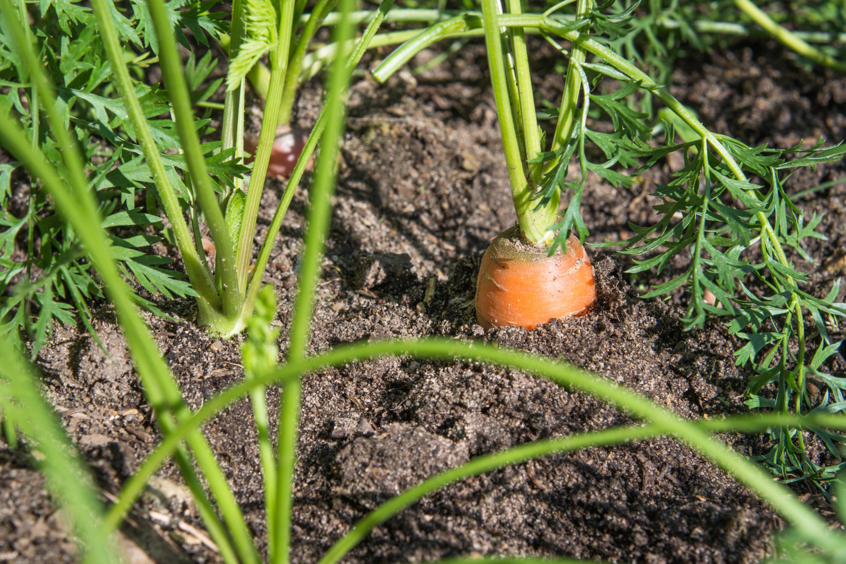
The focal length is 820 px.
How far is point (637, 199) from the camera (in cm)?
32.6
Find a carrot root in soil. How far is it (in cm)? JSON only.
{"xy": [532, 283], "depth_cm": 24.4}
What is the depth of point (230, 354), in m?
0.247
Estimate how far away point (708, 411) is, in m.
0.241
